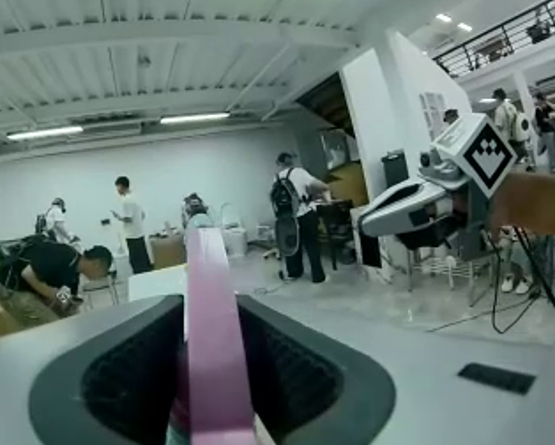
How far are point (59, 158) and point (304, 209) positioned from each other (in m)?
4.54

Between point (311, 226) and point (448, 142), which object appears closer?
point (448, 142)

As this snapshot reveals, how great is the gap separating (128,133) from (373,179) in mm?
4259

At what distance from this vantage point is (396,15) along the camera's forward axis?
7.985 ft

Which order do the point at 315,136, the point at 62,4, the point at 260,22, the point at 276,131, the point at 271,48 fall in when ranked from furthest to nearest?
the point at 276,131 > the point at 315,136 > the point at 271,48 > the point at 260,22 > the point at 62,4

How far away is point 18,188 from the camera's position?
3.58 m

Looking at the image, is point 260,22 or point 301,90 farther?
point 301,90

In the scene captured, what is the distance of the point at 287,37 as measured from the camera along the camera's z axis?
2530 mm

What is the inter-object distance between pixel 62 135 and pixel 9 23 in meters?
3.11

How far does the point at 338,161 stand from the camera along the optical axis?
15.485ft

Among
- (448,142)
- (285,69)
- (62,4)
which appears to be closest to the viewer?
(448,142)

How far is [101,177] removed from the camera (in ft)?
14.06

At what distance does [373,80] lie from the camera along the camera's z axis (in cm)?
382.3

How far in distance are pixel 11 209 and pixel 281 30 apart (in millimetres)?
5647

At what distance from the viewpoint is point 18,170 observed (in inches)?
138.56

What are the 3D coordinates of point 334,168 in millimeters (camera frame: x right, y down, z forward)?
(987, -887, 4515)

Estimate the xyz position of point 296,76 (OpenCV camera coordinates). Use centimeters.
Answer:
(39.4, -241.2, 408.7)

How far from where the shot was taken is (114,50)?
2097mm

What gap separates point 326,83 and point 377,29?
1.74m

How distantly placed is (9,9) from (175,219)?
171.55 inches

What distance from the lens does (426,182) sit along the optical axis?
357mm

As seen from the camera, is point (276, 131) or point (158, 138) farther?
point (276, 131)

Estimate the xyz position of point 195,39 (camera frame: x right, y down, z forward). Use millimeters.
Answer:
(-733, -1743, 2069)
